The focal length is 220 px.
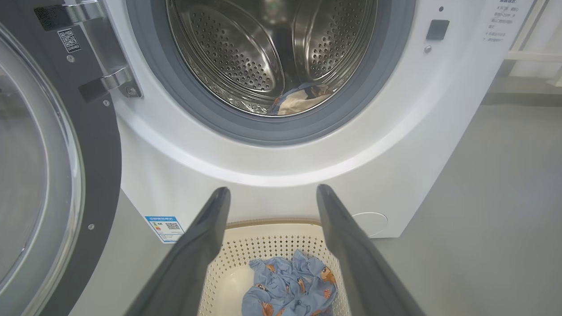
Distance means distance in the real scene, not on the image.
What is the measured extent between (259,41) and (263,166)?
358 millimetres

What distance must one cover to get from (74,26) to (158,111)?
5.35 inches

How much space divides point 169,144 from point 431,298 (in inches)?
22.89

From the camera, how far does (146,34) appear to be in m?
0.252

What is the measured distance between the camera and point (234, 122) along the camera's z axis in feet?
1.132

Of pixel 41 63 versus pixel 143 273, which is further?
pixel 143 273

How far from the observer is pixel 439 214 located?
584 millimetres

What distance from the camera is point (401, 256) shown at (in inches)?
19.87

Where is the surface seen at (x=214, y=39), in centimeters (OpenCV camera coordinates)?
(-17.5, -31.2, 56.2)

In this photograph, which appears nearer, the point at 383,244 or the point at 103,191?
the point at 103,191

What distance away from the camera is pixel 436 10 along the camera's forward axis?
243 mm

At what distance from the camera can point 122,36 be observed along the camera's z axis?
0.250 m

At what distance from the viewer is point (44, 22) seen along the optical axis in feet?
0.582

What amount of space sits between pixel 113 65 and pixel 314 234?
43.2 cm

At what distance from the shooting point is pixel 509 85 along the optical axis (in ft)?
3.687

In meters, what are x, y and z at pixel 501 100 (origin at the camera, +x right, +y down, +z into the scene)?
(1.155, -0.300, 1.081)

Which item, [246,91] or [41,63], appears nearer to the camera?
[41,63]

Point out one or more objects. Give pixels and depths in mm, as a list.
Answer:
- washing machine door [51, 175]: 181 mm
